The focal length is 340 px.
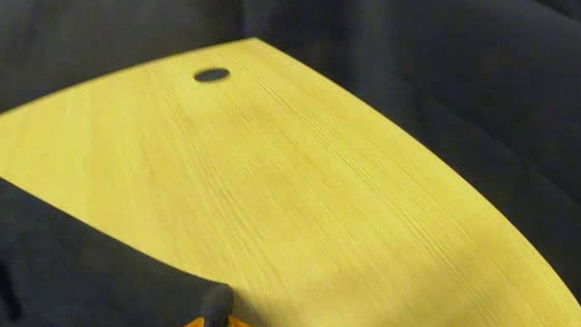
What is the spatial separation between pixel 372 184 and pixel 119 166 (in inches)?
9.90

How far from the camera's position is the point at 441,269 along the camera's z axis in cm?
23.0

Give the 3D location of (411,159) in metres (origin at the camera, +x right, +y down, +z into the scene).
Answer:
(0.126, -0.008, 0.340)

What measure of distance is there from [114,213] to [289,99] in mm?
272

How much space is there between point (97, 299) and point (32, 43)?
1.942 ft

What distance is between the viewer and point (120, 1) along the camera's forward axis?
1.748ft

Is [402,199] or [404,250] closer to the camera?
[404,250]

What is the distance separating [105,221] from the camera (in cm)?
25.5

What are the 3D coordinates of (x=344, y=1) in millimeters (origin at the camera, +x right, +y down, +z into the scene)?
(164, -475, 790)

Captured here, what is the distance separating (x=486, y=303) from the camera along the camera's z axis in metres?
0.204

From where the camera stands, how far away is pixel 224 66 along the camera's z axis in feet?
1.818

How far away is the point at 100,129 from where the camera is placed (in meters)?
0.388

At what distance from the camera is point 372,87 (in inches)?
35.96

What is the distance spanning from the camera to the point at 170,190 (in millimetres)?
291

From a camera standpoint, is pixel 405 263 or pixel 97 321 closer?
pixel 97 321

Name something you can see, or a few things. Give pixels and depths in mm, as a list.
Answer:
- garment [19,295]: 179 mm

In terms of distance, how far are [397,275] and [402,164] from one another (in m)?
0.144

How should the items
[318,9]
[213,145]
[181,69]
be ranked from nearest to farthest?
[213,145], [181,69], [318,9]
